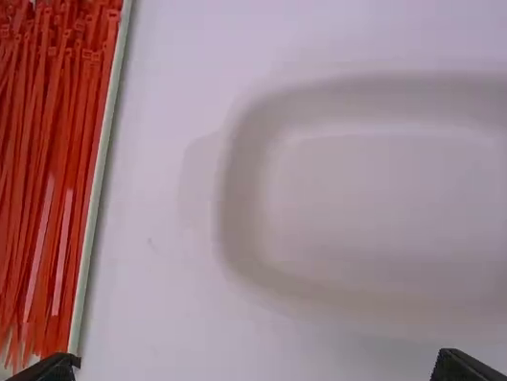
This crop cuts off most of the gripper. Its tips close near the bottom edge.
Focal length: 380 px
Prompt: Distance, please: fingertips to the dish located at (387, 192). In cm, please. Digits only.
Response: 17.2

